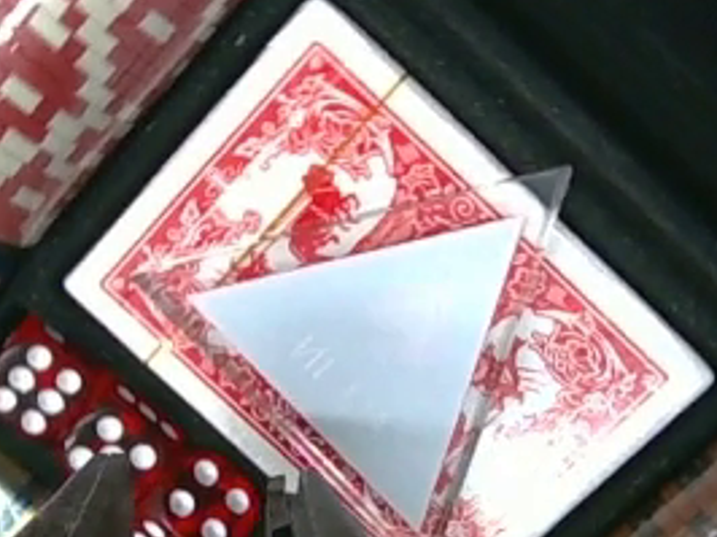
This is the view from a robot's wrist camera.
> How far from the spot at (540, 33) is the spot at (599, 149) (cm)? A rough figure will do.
2
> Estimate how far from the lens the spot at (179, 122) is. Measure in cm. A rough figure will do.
17
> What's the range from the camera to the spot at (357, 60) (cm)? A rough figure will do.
17
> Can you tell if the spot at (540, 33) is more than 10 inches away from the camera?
no
